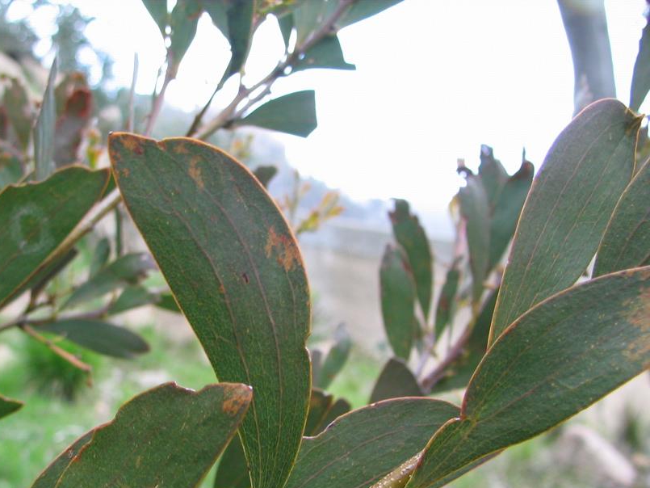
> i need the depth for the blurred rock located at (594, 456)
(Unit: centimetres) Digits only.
334.0
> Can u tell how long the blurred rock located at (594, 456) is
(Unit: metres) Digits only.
0.270
